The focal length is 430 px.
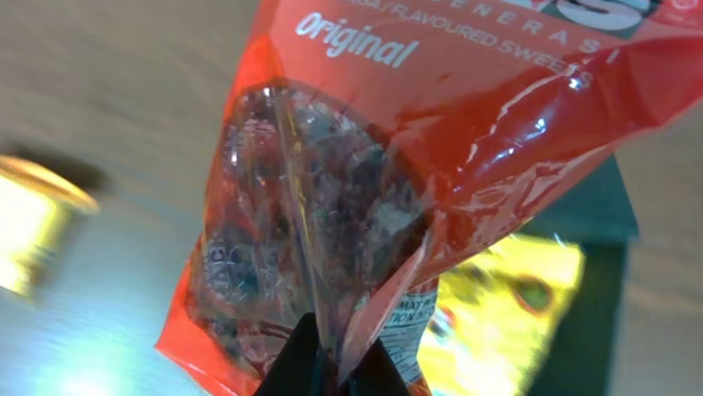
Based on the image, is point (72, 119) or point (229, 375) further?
point (72, 119)

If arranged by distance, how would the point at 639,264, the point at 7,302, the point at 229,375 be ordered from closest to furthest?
the point at 229,375, the point at 7,302, the point at 639,264

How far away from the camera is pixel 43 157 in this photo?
0.250m

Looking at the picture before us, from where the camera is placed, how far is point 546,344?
27.5 cm

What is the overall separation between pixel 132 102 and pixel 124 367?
0.545 ft

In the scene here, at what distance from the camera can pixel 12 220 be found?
223 millimetres

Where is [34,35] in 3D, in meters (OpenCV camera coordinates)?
(-0.198, -0.101, 0.251)

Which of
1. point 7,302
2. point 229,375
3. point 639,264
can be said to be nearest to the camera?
point 229,375

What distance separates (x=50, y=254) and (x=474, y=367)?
26.3 centimetres

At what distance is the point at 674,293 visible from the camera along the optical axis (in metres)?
0.347

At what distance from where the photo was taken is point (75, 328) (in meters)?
0.252

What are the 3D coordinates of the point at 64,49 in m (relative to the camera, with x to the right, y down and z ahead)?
(-0.181, -0.094, 0.254)

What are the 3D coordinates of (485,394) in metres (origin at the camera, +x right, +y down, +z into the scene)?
(0.077, 0.113, 0.251)

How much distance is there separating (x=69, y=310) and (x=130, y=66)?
0.514ft

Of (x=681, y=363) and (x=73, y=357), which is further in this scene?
(x=681, y=363)

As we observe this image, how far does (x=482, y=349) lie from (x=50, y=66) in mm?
314

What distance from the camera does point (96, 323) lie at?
25.4 cm

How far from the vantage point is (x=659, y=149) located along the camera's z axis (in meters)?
0.349

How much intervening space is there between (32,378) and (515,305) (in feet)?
0.958

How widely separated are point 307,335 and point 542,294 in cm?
22.4

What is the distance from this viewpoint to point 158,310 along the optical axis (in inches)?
10.34

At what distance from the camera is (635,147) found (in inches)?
13.54

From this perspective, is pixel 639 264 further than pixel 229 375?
Yes
